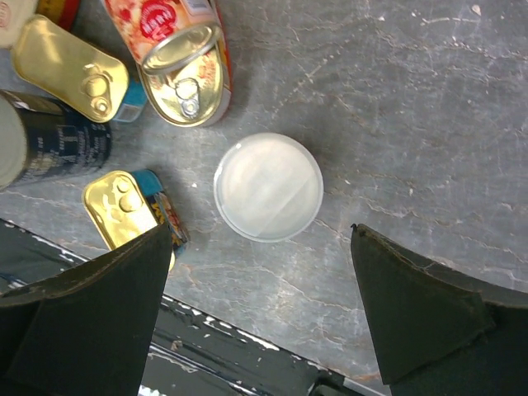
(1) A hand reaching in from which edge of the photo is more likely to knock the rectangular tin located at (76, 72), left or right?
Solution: left
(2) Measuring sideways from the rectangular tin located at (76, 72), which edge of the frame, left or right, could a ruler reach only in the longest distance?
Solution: right
